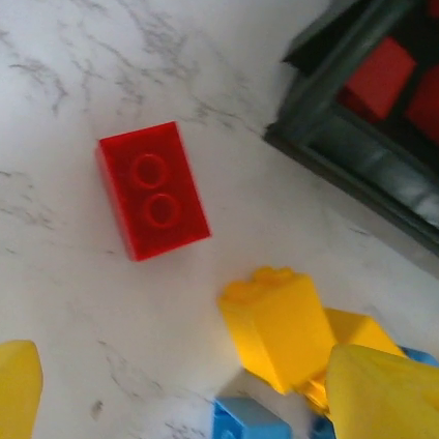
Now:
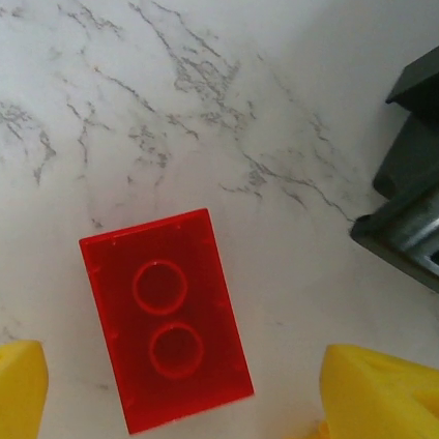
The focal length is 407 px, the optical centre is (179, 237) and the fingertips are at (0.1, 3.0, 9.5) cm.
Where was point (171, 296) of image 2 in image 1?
[157, 177]
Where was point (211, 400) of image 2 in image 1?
[186, 240]
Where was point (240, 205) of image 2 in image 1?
[192, 130]
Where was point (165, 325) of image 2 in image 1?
[154, 194]
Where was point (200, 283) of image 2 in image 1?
[174, 168]
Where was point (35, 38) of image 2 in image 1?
[47, 14]
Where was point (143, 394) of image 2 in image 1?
[143, 237]
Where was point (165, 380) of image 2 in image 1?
[156, 228]
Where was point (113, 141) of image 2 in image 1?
[105, 86]
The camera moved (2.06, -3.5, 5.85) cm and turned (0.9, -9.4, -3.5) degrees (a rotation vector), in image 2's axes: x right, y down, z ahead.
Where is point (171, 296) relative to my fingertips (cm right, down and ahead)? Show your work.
Same point in image 1: (157, 177)
Lens distortion: small
Corrected for the turn = (157, 177) rotated by (-0.9, 9.4, 3.5) degrees = (227, 184)
Disparity in y = 184 − 296 = -112 px
Pixels from centre = 184 − 237 = -53 px
Depth = (focal length × move down − pixels from centre × move ahead) ÷ disparity = (407 × (-3.5) − (-53) × 5.85) ÷ (-112) = (-1424.5 − (-310.05)) ÷ (-112) = -1114.45 ÷ (-112) = 10.0 cm
Right of the camera = (x − centre x) × depth ÷ focal length = (171 − 179) × 10.0 ÷ 407 = -0.2 cm
Down from the camera = (y − centre y) × depth ÷ focal length = (296 − 237) × 10.0 ÷ 407 = 1.4 cm
From the fingertips = (right, down, depth) − fingertips = (-0.2, 1.4, 10.0) − (0.1, 3.0, 9.5) = (-0.3, -1.6, 0.5) cm
If I closed now, would that point be between the fingertips? maybe
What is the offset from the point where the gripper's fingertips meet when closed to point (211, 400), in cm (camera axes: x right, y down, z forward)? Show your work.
Same point in image 1: (186, 240)
Lens distortion: small
Corrected for the turn = (186, 240) rotated by (-0.9, 9.4, 3.5) degrees = (253, 249)
Disparity in y = 249 − 400 = -151 px
Pixels from centre = 249 − 237 = 12 px
Depth = (focal length × move down − pixels from centre × move ahead) ÷ disparity = (407 × (-3.5) − 12 × 5.85) ÷ (-151) = (-1424.5 − 70.2) ÷ (-151) = -1494.7 ÷ (-151) = 9.9 cm
Right of the camera = (x − centre x) × depth ÷ focal length = (211 − 179) × 9.9 ÷ 407 = 0.8 cm
Down from the camera = (y − centre y) × depth ÷ focal length = (400 − 237) × 9.9 ÷ 407 = 4.0 cm
From the fingertips = (right, down, depth) − fingertips = (0.8, 4.0, 9.9) − (0.1, 3.0, 9.5) = (0.7, 1.0, 0.4) cm
If I closed now, would that point be between the fingertips? maybe
